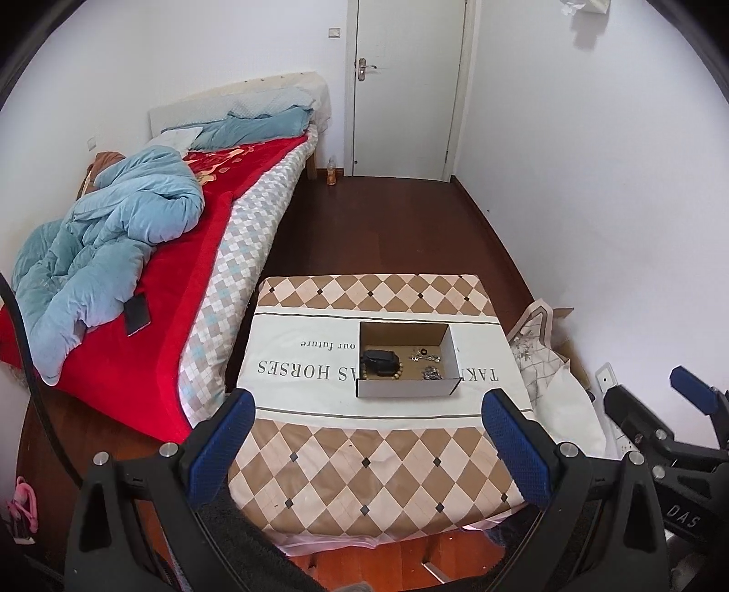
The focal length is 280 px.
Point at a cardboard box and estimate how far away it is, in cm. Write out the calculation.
Position in the image: (403, 338)
Opposite edges: (409, 322), (409, 397)
Apparent size = 397 - 322 = 75 px
Actual size: about 14.1 cm
Distance = focal length * actual size / apparent size = 280 * 14.1 / 75 = 52.6 cm
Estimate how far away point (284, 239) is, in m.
1.553
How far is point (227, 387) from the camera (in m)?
0.576
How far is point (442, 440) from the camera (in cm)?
43.5
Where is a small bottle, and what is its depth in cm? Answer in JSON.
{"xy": [332, 163], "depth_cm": 208.1}
